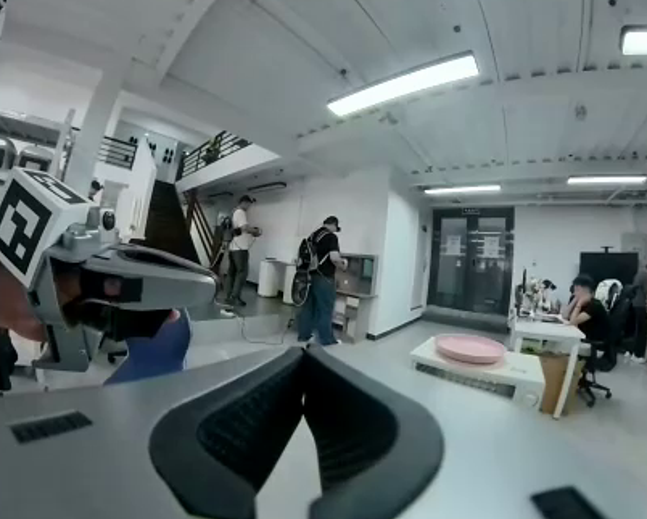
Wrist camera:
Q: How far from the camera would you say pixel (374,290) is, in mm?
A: roughly 3788 mm
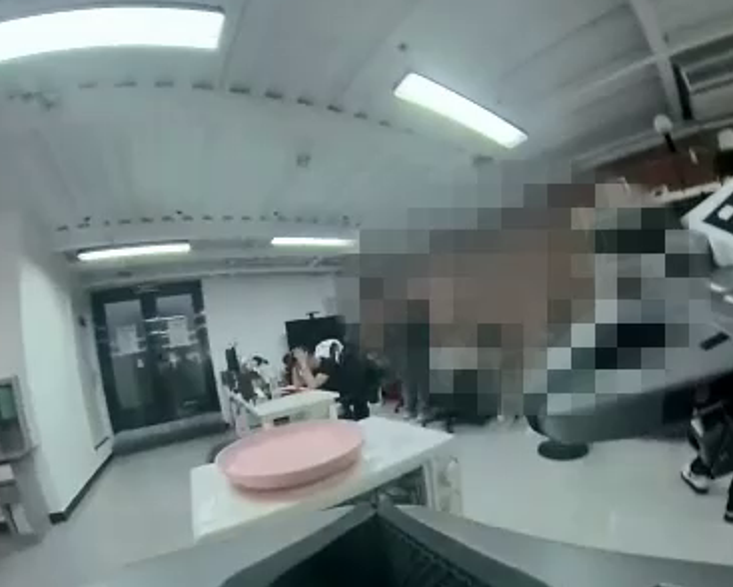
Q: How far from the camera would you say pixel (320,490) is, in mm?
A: roughly 340 mm
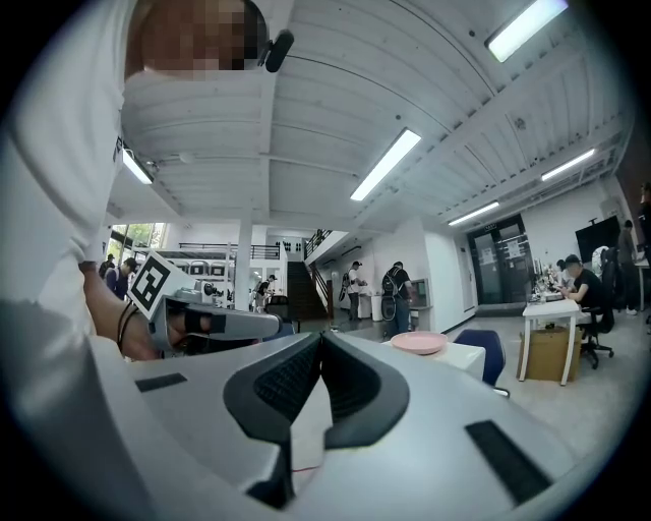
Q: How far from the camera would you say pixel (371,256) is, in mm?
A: roughly 4890 mm
